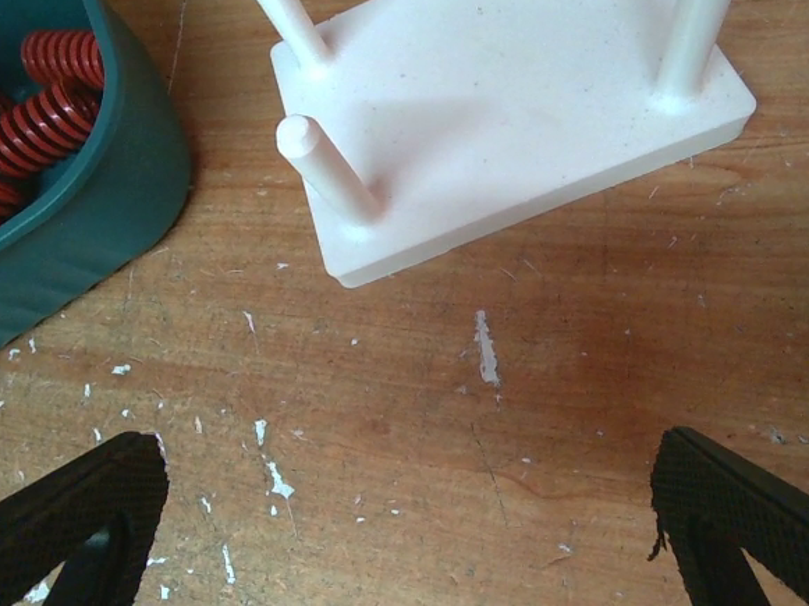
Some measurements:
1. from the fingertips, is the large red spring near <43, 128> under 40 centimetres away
yes
